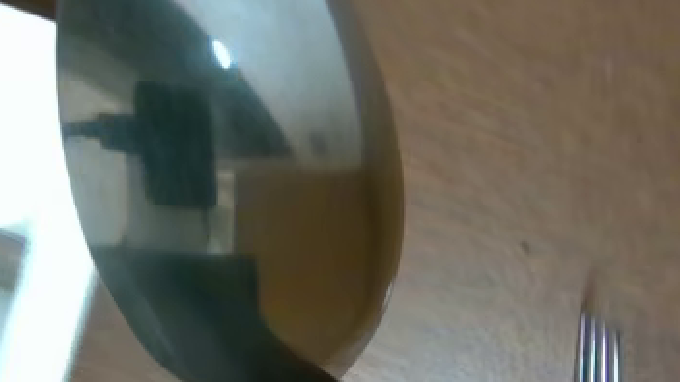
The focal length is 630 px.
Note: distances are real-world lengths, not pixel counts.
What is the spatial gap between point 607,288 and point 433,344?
6.4cm

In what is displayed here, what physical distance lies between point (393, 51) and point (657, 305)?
131 mm

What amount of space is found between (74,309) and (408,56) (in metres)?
0.134

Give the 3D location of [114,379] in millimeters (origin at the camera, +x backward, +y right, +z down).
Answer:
(-236, -87, 73)

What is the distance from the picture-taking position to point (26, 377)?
0.182m

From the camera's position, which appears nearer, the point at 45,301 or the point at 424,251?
the point at 45,301

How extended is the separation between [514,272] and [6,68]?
17.8cm

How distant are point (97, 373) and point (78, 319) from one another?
2.60 inches

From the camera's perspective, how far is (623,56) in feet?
0.708

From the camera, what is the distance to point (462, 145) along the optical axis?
0.724 feet

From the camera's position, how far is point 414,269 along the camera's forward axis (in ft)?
0.750

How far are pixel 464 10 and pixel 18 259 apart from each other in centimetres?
18.3

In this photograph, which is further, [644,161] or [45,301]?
[644,161]

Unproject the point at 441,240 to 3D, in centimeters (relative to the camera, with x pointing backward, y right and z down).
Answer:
(-22.7, 3.6, 1.7)

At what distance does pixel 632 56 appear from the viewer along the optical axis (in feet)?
0.708

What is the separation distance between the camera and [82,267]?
17.8 cm

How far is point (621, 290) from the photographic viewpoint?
0.755ft

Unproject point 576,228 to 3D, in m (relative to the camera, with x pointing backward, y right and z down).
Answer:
(-0.226, 0.082, 0.013)

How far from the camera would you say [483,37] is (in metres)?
0.214

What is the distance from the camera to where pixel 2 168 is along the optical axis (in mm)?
219
